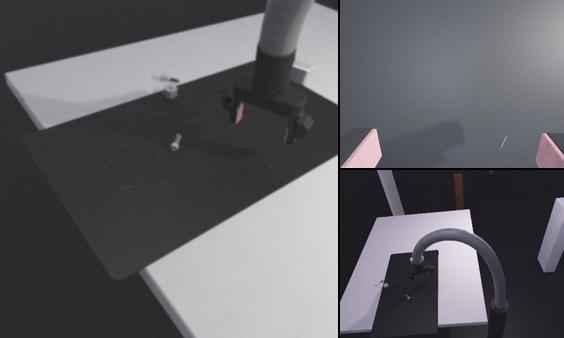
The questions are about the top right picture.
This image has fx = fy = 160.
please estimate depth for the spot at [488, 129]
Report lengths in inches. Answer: 4.8 inches from the camera.
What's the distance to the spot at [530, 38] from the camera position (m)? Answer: 0.109 metres.
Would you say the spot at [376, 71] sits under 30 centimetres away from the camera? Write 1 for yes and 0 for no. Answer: 1
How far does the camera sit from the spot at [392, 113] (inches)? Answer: 4.7 inches or so.
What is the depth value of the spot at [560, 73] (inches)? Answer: About 4.4 inches.
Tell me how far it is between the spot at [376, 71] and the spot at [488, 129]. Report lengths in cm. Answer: About 9.4 centimetres.
